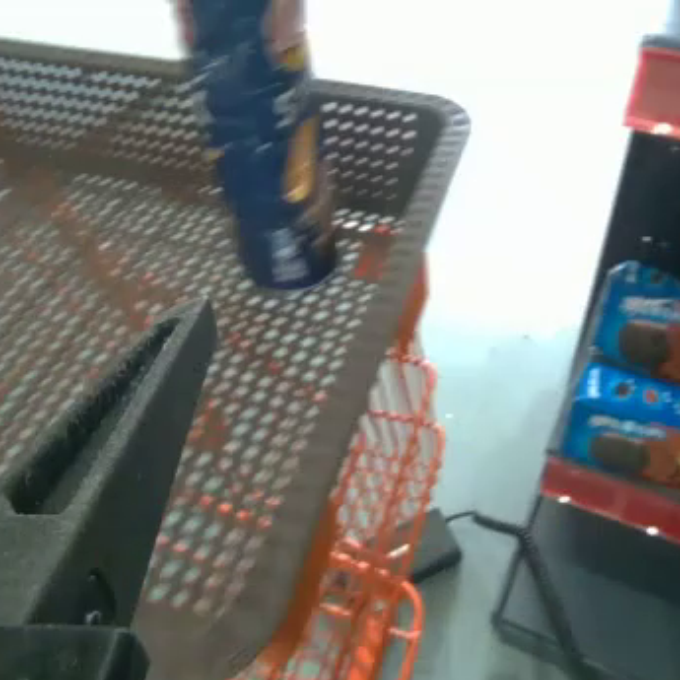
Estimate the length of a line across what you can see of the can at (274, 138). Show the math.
True size ≈ 5.5 cm
Edges: (207, 149), (320, 132)
Apparent size = √((320 - 207)² + (149 - 132)²) = 114 px
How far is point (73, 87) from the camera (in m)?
0.45
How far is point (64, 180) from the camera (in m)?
0.48
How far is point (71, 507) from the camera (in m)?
0.08
